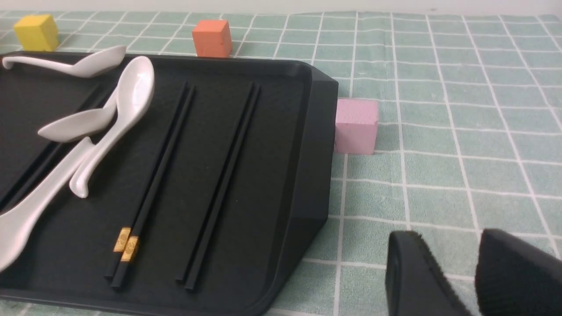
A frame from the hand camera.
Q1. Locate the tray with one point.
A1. (272, 145)

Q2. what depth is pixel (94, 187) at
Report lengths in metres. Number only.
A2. 0.364

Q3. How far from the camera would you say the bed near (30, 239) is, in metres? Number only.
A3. Not found.

